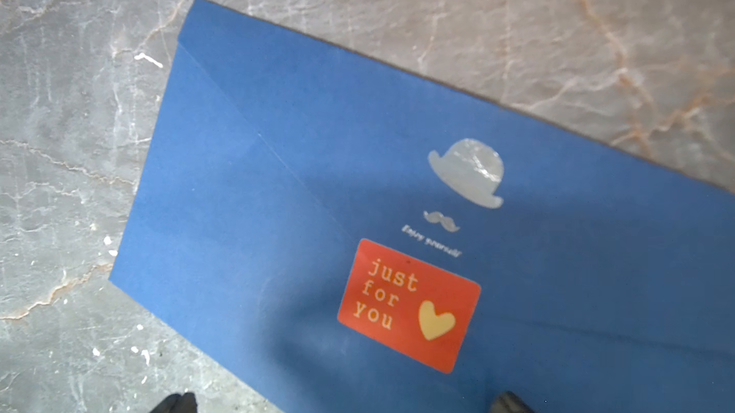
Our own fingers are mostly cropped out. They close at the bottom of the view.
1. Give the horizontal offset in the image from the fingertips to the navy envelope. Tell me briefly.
About 7.8 centimetres right.
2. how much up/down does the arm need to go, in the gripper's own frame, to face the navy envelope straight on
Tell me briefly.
Estimate: 2.7 centimetres up.
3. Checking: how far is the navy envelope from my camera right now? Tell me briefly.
I'd say 8.5 centimetres.
